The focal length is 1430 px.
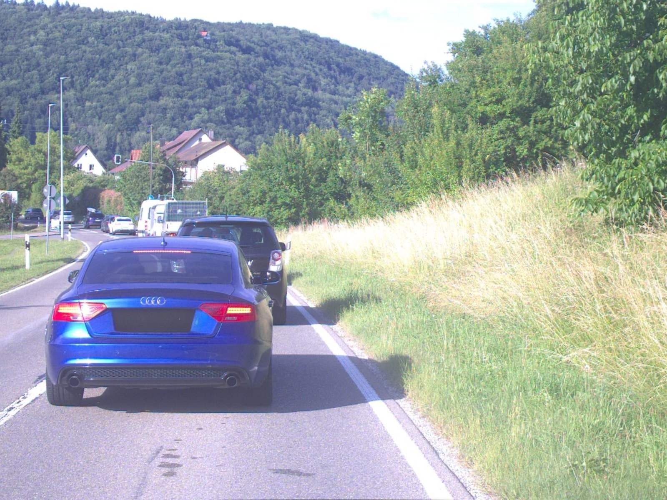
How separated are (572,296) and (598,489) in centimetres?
723

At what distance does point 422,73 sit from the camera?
51265 mm

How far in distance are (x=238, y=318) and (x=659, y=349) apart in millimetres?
3889

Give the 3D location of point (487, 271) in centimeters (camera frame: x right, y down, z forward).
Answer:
(226, 31, 2093)

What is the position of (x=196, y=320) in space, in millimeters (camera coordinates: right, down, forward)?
(-1033, 529, 10730)

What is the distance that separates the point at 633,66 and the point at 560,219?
614 centimetres

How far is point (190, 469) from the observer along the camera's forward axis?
876cm

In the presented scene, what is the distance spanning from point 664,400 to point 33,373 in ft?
20.9

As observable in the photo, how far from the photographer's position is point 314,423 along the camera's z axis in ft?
35.5

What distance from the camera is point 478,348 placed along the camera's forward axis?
46.0 ft

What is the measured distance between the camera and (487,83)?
52972 millimetres

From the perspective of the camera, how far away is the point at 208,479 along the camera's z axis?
27.8 feet

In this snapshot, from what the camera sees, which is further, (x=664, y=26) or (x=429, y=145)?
(x=429, y=145)

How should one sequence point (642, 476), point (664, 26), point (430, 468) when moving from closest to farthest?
point (642, 476) → point (430, 468) → point (664, 26)

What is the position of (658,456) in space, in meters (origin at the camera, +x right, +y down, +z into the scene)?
(1.83, 1.16, 8.06)

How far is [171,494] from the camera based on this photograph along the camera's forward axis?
314 inches

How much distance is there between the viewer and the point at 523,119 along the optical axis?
5161 cm

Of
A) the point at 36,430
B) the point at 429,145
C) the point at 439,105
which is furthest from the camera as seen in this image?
the point at 439,105

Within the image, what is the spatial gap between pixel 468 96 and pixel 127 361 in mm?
43004

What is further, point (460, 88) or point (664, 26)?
point (460, 88)

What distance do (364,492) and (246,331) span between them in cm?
288

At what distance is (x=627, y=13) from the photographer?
2061 centimetres

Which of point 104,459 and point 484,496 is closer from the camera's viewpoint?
point 484,496
